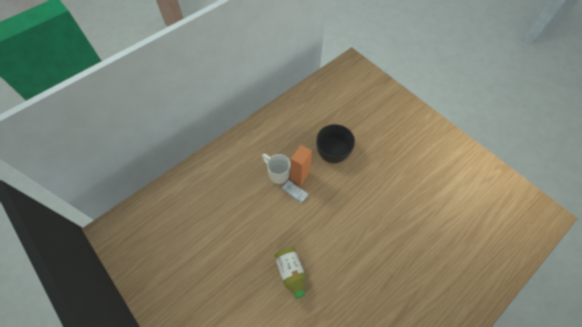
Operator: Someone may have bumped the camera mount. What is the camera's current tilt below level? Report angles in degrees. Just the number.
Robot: 62
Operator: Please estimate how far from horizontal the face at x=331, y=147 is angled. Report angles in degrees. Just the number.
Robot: 0
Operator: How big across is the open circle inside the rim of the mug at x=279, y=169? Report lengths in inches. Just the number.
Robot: 2.7
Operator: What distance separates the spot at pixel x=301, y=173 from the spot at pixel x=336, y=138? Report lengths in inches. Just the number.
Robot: 9.4
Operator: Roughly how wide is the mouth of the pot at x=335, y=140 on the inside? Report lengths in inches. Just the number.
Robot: 4.9
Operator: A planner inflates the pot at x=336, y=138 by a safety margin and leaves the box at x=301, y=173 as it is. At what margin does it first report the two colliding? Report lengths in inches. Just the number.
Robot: 2.2
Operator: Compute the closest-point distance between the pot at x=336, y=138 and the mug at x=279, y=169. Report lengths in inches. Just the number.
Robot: 4.3
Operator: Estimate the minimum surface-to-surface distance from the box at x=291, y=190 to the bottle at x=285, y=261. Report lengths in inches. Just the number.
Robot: 6.0
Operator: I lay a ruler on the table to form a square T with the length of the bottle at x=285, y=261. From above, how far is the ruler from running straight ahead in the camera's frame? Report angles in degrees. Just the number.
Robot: 70
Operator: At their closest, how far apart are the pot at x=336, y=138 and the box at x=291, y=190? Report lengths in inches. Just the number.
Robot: 5.1
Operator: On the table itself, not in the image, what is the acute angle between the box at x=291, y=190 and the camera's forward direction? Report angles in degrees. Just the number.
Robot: 51
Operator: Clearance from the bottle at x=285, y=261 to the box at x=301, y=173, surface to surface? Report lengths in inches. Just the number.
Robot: 8.4
